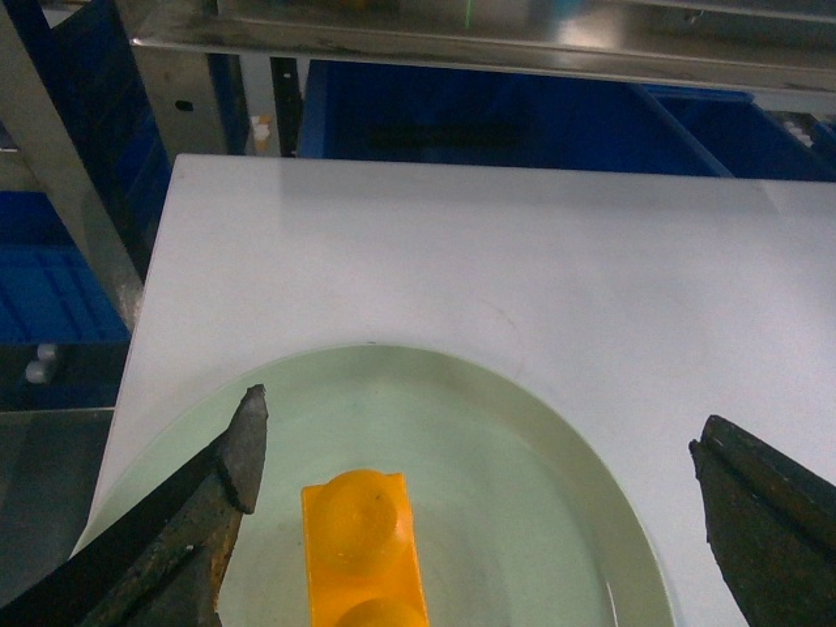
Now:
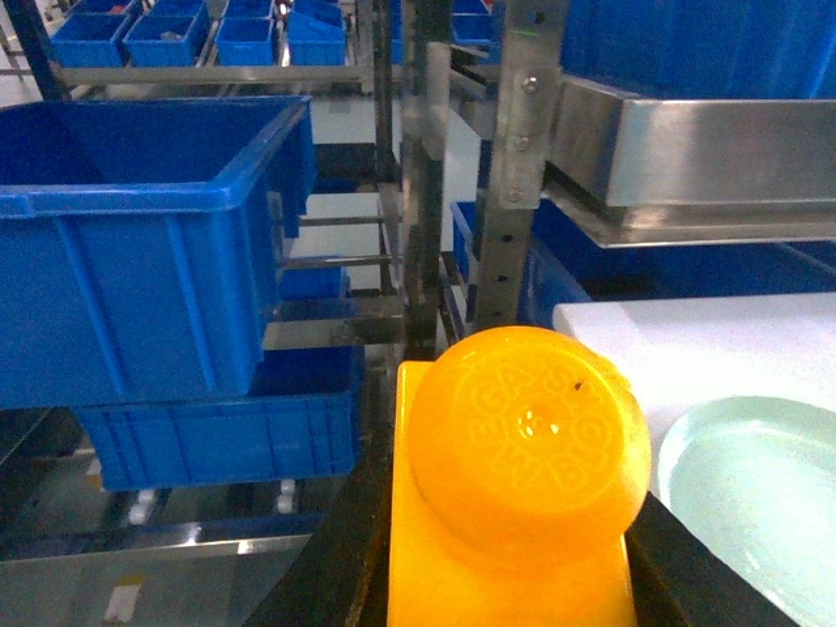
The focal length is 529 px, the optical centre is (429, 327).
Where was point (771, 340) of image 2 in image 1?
[490, 245]
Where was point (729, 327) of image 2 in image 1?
[437, 217]
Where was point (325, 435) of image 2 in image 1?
[78, 297]
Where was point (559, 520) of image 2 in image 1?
moved
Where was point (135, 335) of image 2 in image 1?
out of view
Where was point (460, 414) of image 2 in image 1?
moved
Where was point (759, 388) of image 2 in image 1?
[412, 327]
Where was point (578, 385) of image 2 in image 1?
moved
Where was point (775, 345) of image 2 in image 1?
[491, 254]
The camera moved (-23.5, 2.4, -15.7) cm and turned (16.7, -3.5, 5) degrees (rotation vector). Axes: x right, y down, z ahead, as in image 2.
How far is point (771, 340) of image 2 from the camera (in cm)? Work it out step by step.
Same point in image 1: (490, 245)
Lens distortion: small
Without the rotation = (490, 245) rotated by (-16.7, 3.5, -5) degrees = (522, 394)
Shift in x = 522 − 771 = -249 px
Pixels from centre = 522 − 429 = 93 px
Depth = (focal length × move right − pixels from centre × move ahead) / shift = (529 × (-23.5) − 93 × (-15.7)) / (-249) = (-12431.5 − (-1460.1)) / (-249) = -10971.4 / (-249) = 44.1 cm
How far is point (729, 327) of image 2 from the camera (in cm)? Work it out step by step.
Same point in image 1: (437, 217)
Lens distortion: small
Without the rotation = (437, 217) rotated by (-16.7, 3.5, -5) degrees = (466, 371)
Shift in x = 466 − 729 = -263 px
Pixels from centre = 466 − 429 = 37 px
Depth = (focal length × move right − pixels from centre × move ahead) / shift = (529 × (-23.5) − 37 × (-15.7)) / (-263) = (-12431.5 − (-580.9)) / (-263) = -11850.6 / (-263) = 45.1 cm
